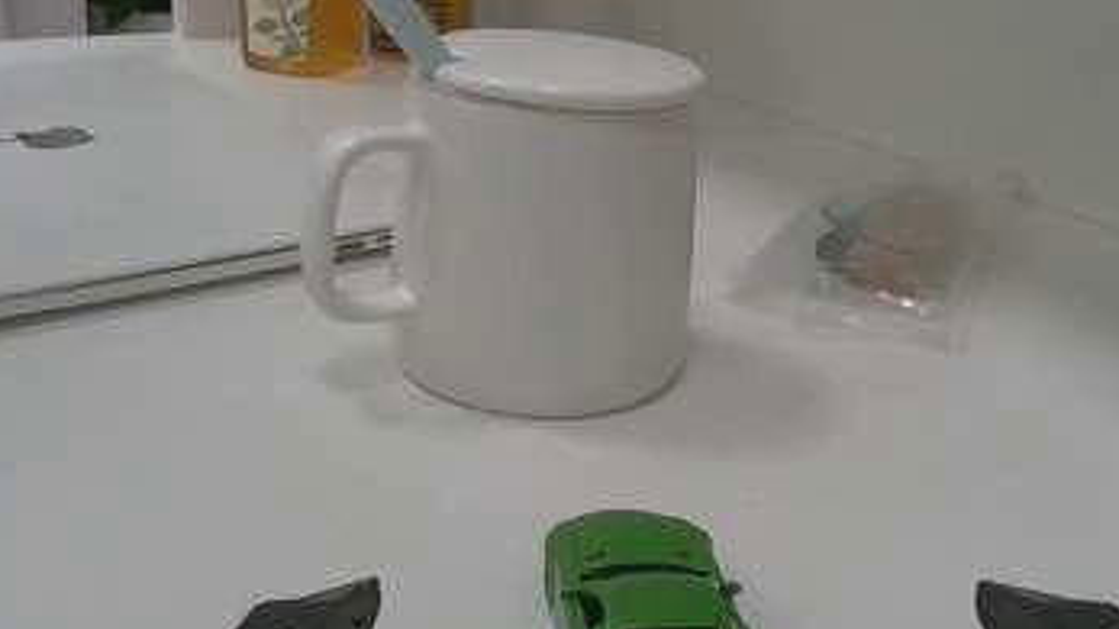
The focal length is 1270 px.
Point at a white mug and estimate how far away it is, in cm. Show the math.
Pixel: (540, 288)
Endpoints: (308, 212), (691, 231)
Apparent span = sqrt((691 - 308)^2 + (231 - 212)^2) = 383 px
True span: about 10.8 cm
Depth = focal length * true span / apparent span = 1270 * 10.8 / 383 = 35.8 cm
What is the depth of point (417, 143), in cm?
34.5
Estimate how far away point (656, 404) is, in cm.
37.9
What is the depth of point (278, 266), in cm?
44.9
